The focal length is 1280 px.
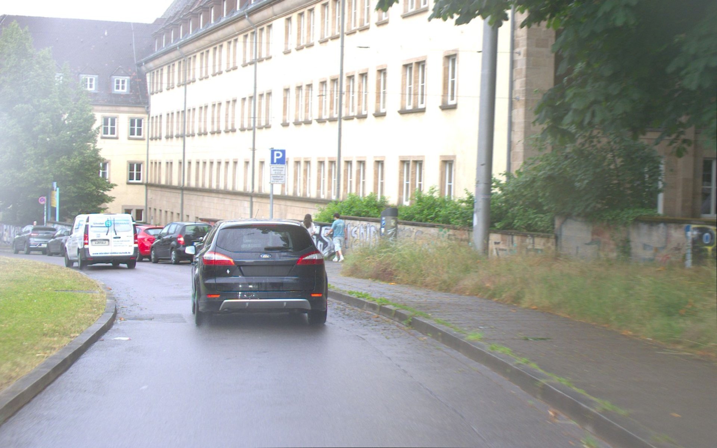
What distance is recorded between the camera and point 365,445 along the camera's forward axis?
8.50m

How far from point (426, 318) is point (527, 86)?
83.9ft

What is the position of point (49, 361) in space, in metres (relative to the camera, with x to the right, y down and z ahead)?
(-2.95, 1.36, 12.31)

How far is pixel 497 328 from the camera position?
50.7 ft

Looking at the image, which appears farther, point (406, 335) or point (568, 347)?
point (406, 335)

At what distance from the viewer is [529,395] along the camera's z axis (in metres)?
10.8

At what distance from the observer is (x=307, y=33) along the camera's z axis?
219ft

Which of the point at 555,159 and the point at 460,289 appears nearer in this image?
the point at 460,289

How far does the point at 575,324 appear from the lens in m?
16.0

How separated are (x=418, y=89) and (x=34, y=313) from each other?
34.8 m

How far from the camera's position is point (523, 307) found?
19022mm

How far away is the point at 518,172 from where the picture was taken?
4005 centimetres

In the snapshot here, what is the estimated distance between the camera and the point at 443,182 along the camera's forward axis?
159 feet

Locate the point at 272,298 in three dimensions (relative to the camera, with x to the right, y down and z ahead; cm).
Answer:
(-107, 100, 1637)

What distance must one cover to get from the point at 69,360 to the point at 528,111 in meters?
30.5

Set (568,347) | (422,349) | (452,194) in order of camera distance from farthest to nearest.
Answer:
(452,194), (422,349), (568,347)

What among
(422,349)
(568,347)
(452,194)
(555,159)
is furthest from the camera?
(452,194)

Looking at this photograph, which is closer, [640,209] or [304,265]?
[304,265]

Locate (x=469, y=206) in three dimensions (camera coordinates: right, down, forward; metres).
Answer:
(3.74, -0.43, 42.07)

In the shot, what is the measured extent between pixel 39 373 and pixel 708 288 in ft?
29.8

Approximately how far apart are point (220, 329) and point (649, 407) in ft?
28.9

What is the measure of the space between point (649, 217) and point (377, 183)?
81.7 feet

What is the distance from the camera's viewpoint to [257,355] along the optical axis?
13.9 m
